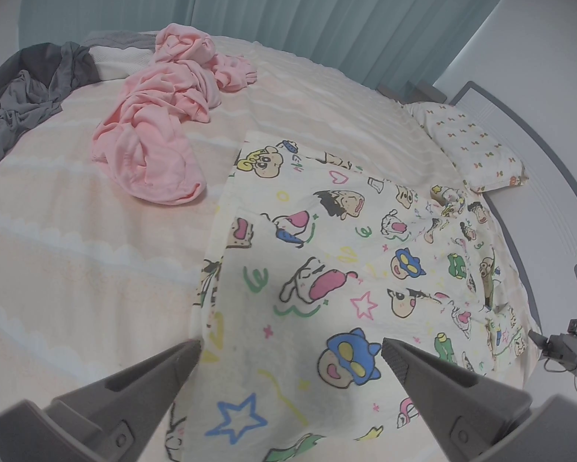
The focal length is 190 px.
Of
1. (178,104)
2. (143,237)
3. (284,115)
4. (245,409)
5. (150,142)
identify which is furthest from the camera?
(284,115)

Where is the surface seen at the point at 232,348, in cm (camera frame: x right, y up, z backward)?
(-3.1, -6.3, -9.0)

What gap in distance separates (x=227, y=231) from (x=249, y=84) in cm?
36.2

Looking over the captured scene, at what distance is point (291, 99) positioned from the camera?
1.103ft

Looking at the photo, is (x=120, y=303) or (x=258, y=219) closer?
(x=120, y=303)

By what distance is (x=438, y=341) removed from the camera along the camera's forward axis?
0.460 feet

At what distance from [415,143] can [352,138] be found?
375mm

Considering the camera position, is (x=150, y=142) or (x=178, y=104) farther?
(x=178, y=104)

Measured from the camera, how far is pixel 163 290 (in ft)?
0.348

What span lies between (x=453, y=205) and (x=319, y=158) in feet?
0.970

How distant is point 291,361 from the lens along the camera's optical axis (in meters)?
0.097

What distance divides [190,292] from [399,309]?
17.1 centimetres

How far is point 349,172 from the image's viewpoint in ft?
0.725

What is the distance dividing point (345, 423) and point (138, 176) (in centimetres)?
23.9

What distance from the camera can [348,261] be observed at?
0.155 m

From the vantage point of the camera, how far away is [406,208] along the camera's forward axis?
9.32 inches

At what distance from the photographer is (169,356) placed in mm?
62

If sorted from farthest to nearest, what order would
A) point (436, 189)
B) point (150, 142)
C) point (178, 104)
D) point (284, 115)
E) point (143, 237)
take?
1. point (436, 189)
2. point (284, 115)
3. point (178, 104)
4. point (150, 142)
5. point (143, 237)

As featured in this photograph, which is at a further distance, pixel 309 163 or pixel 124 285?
pixel 309 163

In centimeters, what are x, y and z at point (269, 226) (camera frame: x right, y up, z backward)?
(-1.4, 0.3, -14.4)

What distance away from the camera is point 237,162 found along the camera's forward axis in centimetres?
17.7

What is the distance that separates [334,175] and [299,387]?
197mm

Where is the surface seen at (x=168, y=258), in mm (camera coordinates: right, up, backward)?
(-83, -17, -119)
